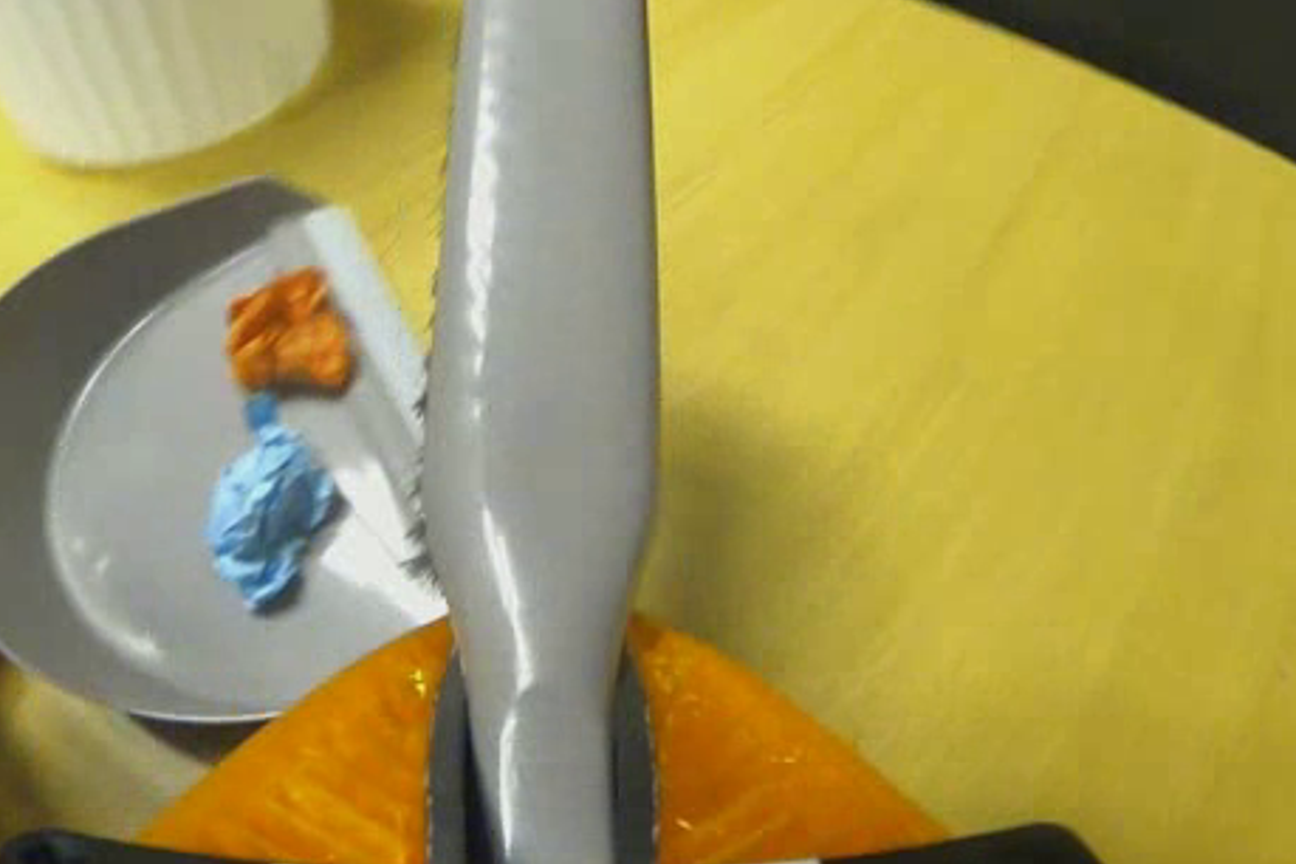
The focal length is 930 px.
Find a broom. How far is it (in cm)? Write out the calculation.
Location: (546, 357)
Opposite edges: (427, 525), (648, 525)
Size in the image = 648 − 427 = 221 px
Physical size ≈ 2.8 cm
Distance from the camera = focal length × physical size ÷ size in the image = 930 × 2.8 ÷ 221 = 11.8 cm
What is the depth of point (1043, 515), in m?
0.230
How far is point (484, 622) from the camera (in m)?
0.110
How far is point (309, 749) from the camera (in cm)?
9.9
